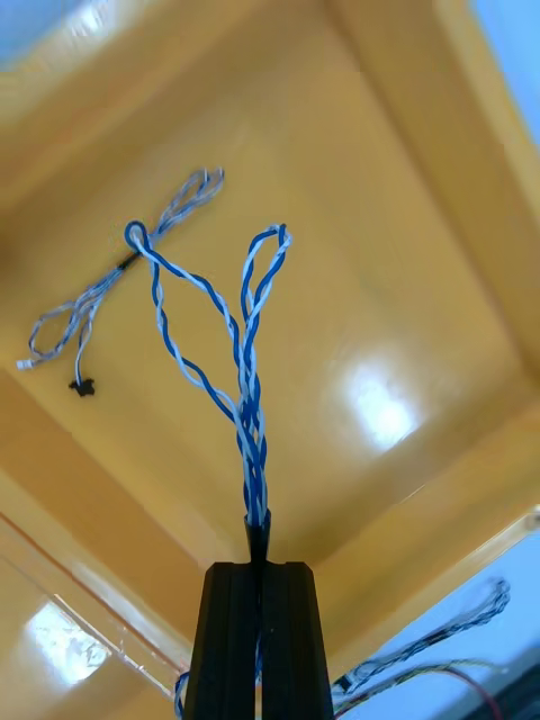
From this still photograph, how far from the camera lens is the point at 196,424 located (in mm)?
279

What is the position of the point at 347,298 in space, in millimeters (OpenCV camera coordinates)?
(54, -38, 276)

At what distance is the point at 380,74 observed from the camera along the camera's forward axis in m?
0.240

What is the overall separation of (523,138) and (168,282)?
0.634 feet

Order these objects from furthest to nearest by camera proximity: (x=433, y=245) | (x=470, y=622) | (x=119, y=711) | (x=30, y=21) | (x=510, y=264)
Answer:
1. (x=470, y=622)
2. (x=119, y=711)
3. (x=433, y=245)
4. (x=510, y=264)
5. (x=30, y=21)

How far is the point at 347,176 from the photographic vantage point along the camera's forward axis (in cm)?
25.9

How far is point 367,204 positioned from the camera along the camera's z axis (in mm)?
265

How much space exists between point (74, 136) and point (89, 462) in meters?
0.184

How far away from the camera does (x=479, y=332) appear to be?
0.297 meters

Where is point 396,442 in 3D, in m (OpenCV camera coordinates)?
(0.094, 0.057, 0.306)

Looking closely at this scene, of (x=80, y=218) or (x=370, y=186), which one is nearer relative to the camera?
(x=80, y=218)

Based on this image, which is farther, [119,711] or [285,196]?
[119,711]

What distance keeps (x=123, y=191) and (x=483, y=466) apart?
285 millimetres

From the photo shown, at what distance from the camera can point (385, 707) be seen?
0.365 m

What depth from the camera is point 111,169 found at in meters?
0.238

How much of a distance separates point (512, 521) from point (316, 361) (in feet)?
0.486

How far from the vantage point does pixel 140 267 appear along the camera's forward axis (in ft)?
0.827

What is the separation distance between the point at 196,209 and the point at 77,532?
18.2cm

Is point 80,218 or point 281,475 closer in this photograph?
point 80,218

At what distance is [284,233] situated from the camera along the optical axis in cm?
25.7

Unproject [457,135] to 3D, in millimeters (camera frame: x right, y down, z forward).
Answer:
(101, -115, 225)

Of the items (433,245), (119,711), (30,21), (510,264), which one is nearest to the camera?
(30,21)

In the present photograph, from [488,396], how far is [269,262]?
18.2 cm
